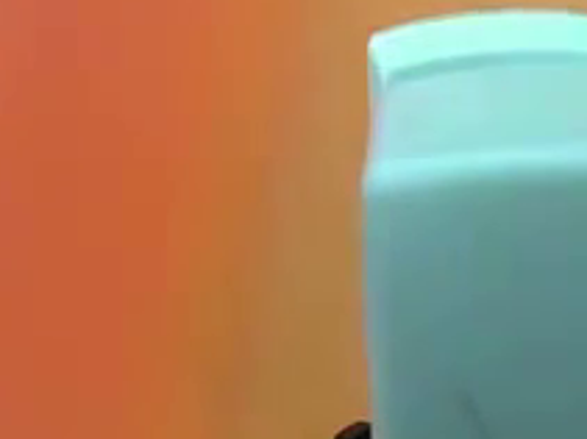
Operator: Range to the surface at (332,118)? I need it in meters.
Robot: Approx. 0.148 meters
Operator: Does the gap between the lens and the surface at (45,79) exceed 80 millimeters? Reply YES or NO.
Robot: YES
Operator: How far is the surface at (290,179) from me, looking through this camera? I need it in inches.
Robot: Approx. 5.8 inches
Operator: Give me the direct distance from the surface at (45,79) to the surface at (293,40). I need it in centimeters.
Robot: Approx. 4.5 centimeters
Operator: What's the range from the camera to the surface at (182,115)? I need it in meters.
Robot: Approx. 0.156 meters
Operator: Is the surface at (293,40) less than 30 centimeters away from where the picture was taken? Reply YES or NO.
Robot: YES
